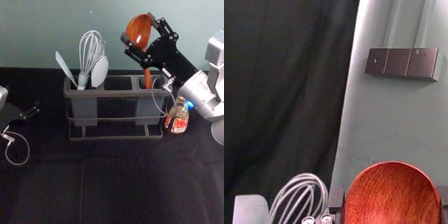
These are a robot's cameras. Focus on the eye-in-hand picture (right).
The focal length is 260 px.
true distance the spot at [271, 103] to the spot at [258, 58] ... 0.15m
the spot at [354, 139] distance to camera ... 0.94m
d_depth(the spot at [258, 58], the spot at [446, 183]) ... 0.15m
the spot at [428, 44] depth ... 0.76m
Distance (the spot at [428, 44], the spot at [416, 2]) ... 0.16m
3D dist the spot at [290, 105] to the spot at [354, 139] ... 0.25m
